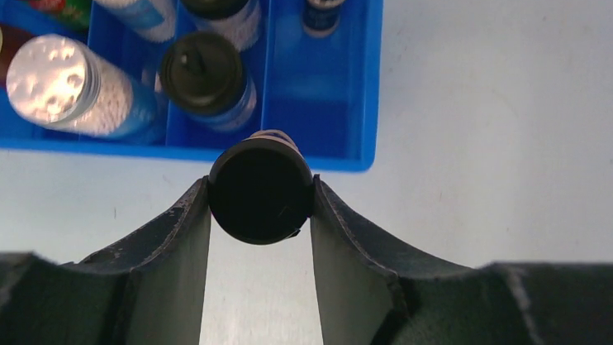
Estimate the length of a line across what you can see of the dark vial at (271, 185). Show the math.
Real size: about 3.9 cm
Opposite edges: (217, 221), (306, 163)
Size in pixels = sqrt((306 - 217)^2 + (221 - 163)^2) = 106 px
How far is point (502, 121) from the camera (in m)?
0.348
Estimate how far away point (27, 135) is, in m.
0.354
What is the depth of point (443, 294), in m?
0.033
